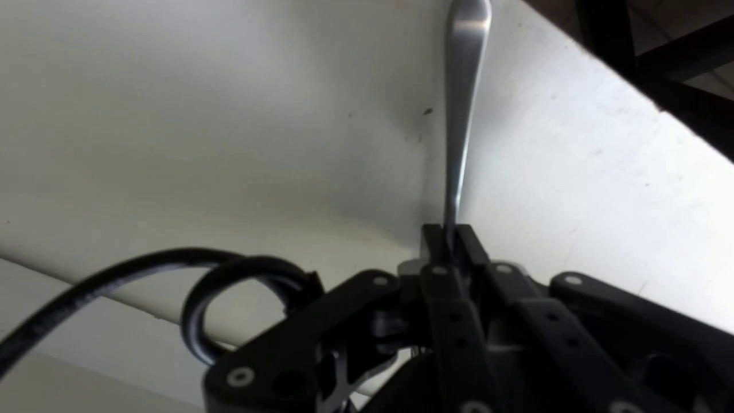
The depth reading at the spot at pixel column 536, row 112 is 15 cm.
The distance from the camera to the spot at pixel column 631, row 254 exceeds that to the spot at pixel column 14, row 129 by 4 cm.
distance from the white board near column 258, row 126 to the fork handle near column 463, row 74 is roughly 7 cm
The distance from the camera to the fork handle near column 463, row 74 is 14 cm.
